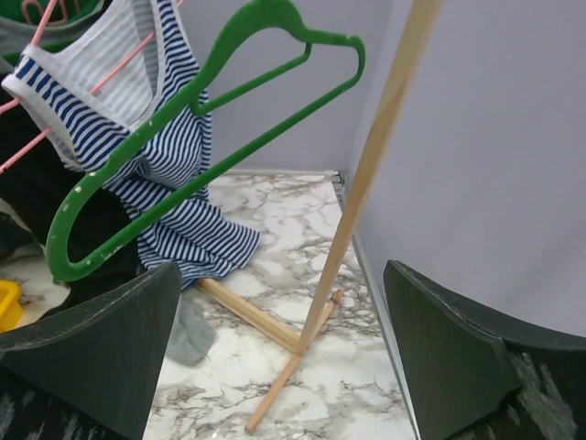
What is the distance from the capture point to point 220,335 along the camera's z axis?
0.581m

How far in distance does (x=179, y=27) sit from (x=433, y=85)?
1.271 feet

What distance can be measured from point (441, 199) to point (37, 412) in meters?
0.541

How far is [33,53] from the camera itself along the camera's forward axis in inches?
12.82

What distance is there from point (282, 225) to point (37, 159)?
1.474 feet

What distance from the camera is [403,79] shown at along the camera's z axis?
238mm

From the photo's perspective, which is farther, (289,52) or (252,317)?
(289,52)

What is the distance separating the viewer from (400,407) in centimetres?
53.7

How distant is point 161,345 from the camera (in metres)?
0.127

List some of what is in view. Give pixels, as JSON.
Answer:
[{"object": "pink hanger", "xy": [115, 69]}]

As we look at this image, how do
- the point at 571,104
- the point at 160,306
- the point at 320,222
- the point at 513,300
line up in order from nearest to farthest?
the point at 160,306 → the point at 571,104 → the point at 513,300 → the point at 320,222

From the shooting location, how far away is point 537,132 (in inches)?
14.49

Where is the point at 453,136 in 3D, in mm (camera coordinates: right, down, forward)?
(222, -120, 502)

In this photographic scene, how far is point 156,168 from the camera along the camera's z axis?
0.514 meters

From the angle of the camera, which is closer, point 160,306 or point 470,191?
point 160,306

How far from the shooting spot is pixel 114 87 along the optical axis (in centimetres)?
43.1

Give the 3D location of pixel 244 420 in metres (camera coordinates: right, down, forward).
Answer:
(-0.072, 0.277, 0.498)

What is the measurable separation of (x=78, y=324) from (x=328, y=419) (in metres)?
0.510
